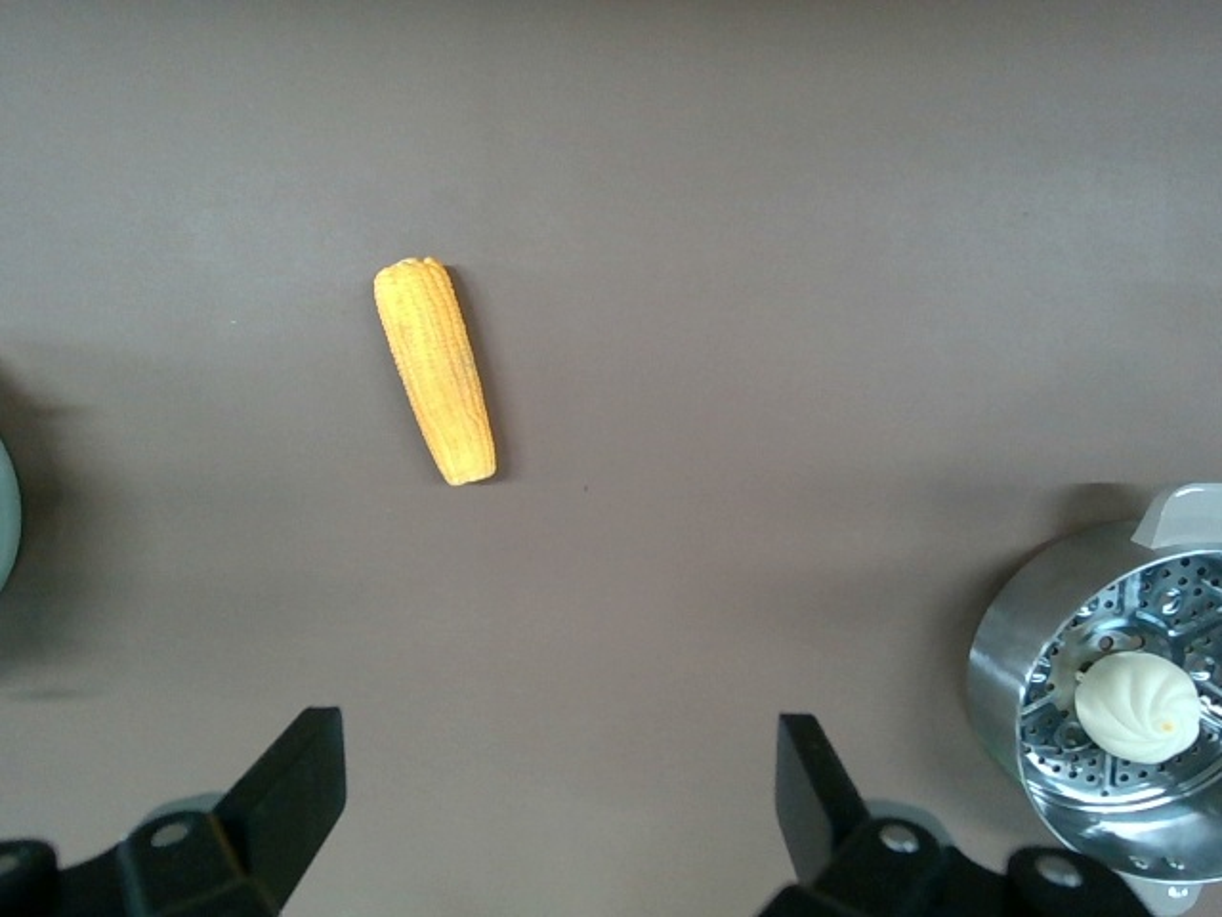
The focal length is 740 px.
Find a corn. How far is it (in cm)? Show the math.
Location: (413, 291)
Edge pixels: (403, 263), (475, 480)
Apparent size = √((475 − 403)² + (480 − 263)²) = 229 px
Actual size ≈ 15.2 cm
Distance from the camera = focal length × actual size ÷ apparent size = 740 × 15.2 ÷ 229 = 49.1 cm
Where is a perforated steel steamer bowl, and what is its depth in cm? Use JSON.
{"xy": [1100, 797], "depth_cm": 56.9}
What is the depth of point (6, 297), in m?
0.530
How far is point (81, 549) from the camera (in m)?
0.564
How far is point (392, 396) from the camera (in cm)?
53.7
